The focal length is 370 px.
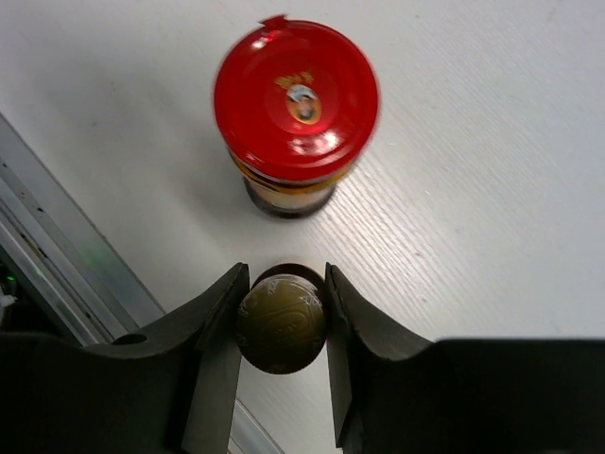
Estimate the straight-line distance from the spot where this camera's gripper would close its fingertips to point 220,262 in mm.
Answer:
129

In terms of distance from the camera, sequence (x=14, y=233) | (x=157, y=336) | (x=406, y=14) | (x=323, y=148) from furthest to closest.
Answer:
(x=406, y=14), (x=14, y=233), (x=323, y=148), (x=157, y=336)

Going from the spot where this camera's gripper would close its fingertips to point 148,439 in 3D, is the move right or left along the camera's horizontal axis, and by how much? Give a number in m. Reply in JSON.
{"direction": "left", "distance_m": 0.019}

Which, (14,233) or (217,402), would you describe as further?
(14,233)

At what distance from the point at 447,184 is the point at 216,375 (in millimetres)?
240

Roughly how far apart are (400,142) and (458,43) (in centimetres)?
9.6

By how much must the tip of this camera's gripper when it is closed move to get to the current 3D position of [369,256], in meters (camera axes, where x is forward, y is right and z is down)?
(0.123, 0.055, 0.001)

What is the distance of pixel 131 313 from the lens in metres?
0.264

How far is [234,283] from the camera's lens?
12.0 cm

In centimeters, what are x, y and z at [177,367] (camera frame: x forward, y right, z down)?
(6.4, -2.2, 2.3)

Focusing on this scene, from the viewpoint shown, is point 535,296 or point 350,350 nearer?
point 350,350

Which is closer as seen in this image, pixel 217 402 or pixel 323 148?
pixel 217 402

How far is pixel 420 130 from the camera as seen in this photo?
0.929 ft

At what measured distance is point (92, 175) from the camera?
268 mm

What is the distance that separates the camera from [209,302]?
10.3cm

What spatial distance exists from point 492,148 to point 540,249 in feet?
0.281

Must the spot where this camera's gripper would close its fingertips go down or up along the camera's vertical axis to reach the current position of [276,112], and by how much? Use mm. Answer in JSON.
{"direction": "up", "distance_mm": 62}

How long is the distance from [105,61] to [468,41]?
0.926ft

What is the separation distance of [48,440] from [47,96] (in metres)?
0.311

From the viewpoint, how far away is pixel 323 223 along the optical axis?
27.3cm

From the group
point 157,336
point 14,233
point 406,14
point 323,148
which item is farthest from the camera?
point 406,14

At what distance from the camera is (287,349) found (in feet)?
0.366

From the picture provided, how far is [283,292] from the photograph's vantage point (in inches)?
4.49

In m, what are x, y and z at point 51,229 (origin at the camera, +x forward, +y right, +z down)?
(0.271, -0.186, -0.002)

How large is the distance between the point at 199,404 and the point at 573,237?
12.16 inches

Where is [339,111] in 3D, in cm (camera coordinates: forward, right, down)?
(14.2, 1.4, -4.7)

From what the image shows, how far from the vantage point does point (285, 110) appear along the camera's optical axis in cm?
14.1
